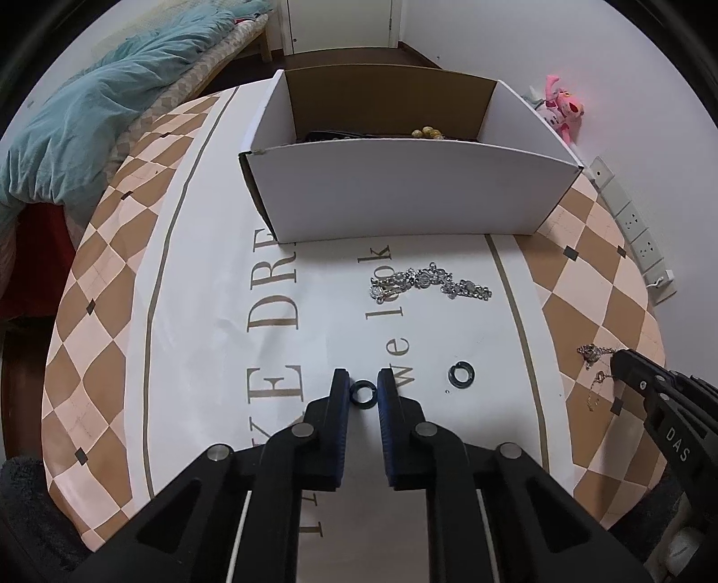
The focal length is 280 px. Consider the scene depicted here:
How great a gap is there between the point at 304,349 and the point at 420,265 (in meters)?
0.080

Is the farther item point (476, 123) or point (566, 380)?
point (476, 123)

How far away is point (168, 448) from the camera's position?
0.358 feet

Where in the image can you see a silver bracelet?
[428,283]

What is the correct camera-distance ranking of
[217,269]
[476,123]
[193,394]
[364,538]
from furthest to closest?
[476,123] → [217,269] → [193,394] → [364,538]

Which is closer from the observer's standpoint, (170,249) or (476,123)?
(170,249)

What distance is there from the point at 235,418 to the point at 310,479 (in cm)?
7.6

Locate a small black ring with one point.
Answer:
(363, 393)

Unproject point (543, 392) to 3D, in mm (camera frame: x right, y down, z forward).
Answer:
(103, 50, 126)

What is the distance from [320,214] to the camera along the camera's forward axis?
0.139 metres

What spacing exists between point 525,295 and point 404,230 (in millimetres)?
86

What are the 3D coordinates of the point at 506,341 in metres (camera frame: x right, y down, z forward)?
(0.081, 0.020, 0.138)

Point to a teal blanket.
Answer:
[90,116]

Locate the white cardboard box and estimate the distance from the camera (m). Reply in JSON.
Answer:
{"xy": [404, 193], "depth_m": 0.129}

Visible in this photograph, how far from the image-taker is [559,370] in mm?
131

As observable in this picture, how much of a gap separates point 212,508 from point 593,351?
21.1 centimetres

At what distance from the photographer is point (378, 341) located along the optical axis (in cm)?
13.8

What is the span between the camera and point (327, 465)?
0.067m

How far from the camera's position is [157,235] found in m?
0.165

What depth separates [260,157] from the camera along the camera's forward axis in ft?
0.322

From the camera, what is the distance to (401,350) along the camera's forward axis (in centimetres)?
13.6
